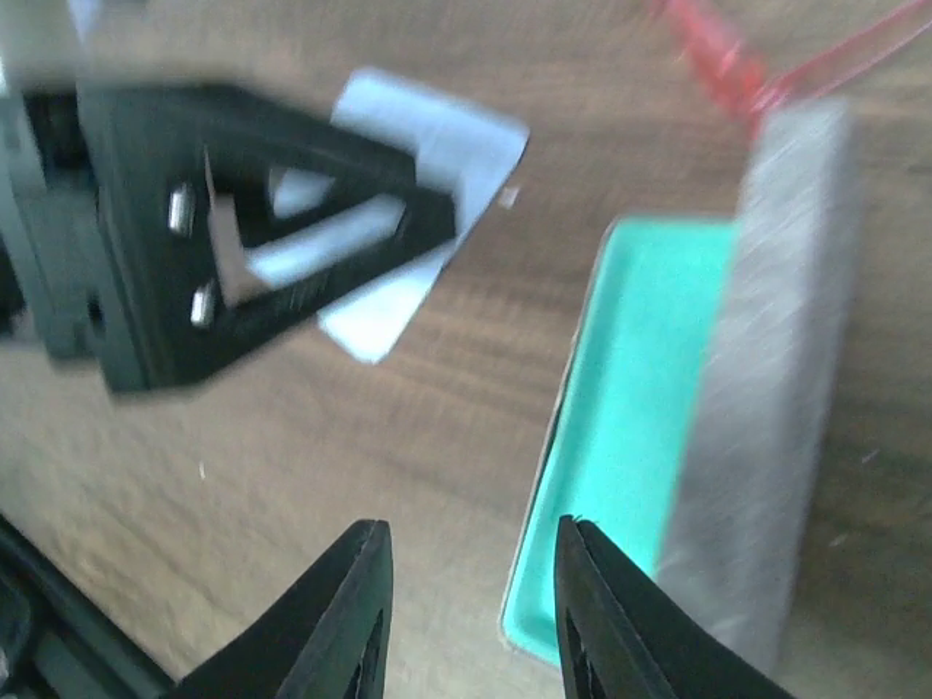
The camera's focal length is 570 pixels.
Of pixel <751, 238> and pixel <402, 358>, pixel <402, 358> is lower.
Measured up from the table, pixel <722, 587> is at 8.5 cm.
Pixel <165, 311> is 14.3 cm above the table.
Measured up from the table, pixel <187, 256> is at 14.4 cm.
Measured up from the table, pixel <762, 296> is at 8.5 cm.
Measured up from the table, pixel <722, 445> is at 8.5 cm.
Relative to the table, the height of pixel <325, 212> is 6.7 cm.
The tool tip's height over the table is 12.3 cm.
